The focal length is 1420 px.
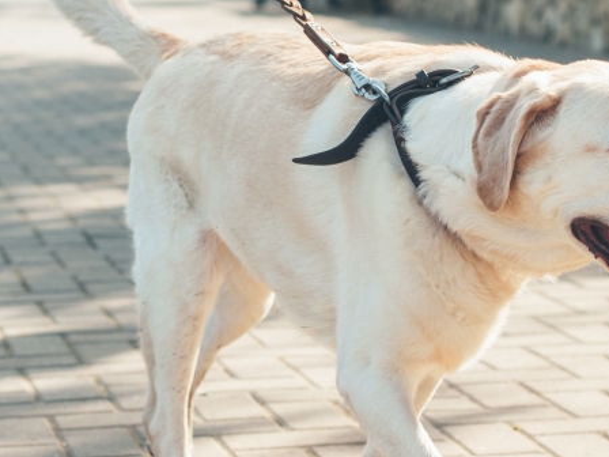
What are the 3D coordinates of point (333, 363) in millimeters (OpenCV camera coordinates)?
(87, 405, 4252)

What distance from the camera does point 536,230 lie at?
2.51m

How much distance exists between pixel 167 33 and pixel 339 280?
3.30 ft

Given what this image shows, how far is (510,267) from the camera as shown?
2595mm

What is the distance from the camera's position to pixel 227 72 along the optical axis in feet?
10.1

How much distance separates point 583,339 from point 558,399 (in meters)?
0.71

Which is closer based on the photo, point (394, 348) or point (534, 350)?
point (394, 348)

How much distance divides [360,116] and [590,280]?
3008mm

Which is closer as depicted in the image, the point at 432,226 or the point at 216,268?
the point at 432,226

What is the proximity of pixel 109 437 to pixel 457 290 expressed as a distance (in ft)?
4.19

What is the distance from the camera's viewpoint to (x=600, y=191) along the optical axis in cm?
238

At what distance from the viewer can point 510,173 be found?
7.80 ft

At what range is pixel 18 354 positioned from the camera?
4.24 meters

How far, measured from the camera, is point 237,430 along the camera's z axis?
143 inches

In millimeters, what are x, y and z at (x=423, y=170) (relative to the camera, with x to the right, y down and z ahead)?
(212, -103, 2534)

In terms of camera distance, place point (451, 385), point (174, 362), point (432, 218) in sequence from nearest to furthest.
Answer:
point (432, 218) < point (174, 362) < point (451, 385)

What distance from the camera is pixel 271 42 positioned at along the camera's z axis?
3.19 m

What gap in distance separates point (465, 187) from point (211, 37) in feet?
3.42

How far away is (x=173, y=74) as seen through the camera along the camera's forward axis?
3.20m

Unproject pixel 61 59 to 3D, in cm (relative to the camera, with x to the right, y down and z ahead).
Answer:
(-234, -163, 1367)

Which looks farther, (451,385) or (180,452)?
(451,385)

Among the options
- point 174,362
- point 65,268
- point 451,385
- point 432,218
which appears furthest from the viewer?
point 65,268

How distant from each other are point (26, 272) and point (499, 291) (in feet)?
10.0
